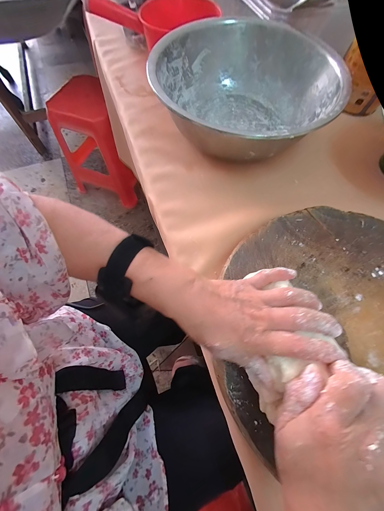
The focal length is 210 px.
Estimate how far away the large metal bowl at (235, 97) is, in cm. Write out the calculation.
Edge pixels: (148, 81), (352, 82)
Real size ≈ 39.7 cm
Size in the image = √((352 − 148)² + (82 − 81)²) = 204 px
Distance = focal length × real size ÷ size in the image = 210 × 39.7 ÷ 204 = 40.9 cm
